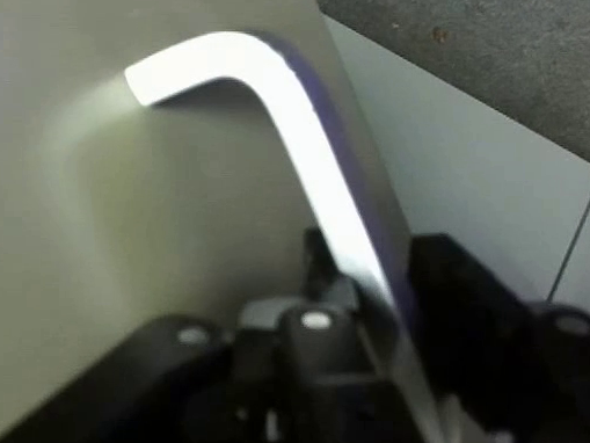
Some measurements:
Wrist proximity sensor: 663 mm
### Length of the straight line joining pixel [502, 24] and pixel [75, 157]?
roughly 125.6 centimetres

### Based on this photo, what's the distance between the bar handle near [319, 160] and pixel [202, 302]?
The distance is about 4.1 centimetres.

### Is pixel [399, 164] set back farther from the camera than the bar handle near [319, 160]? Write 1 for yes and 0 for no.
1

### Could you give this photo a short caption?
A robot's black gripper reaches around a bright silver handle on a smooth, shiny surface.

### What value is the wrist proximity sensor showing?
The wrist proximity sensor is showing 663 mm.

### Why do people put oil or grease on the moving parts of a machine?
Oil or grease reduces friction, so the parts move smoothly and wear out more slowly.

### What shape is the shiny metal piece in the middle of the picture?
It is a long straight bar that bends sharply near its far end, a bit like a hook.

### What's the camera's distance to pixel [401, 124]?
Close to 101.2 centimetres.

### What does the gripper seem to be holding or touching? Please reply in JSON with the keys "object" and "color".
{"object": "metal bar handle", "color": "silver"}

